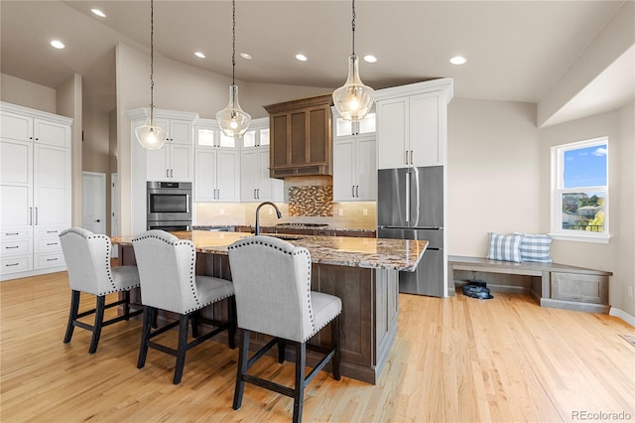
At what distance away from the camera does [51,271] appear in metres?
5.53

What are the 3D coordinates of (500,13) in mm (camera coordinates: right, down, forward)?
(1500, -1622, 2564)

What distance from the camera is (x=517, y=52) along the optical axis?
307 centimetres

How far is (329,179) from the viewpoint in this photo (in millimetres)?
5172

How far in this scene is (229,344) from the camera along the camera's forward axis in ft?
8.26

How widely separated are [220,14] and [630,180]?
4.78m

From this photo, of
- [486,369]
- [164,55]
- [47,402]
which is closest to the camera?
[47,402]

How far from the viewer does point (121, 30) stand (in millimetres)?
4727

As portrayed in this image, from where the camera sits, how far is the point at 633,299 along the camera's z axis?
120 inches

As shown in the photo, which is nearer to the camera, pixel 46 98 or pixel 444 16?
pixel 444 16

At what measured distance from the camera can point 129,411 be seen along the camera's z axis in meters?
1.75

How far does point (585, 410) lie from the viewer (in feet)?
5.85

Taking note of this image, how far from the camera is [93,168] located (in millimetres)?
6848

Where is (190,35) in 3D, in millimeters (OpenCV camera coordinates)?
(-1827, -2524, 4484)

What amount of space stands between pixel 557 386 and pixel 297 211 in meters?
4.24

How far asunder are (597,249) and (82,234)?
5.11m

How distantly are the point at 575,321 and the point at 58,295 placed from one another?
6091 mm

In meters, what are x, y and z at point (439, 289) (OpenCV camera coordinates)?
(1.55, 0.99, 3.98)

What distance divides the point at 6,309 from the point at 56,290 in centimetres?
83

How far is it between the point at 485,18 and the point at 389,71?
4.91 feet

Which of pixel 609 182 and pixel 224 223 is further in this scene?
pixel 224 223

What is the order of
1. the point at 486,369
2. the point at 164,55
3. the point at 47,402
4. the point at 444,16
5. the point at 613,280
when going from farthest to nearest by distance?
1. the point at 164,55
2. the point at 613,280
3. the point at 444,16
4. the point at 486,369
5. the point at 47,402

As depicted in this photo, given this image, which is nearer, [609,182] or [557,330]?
[557,330]
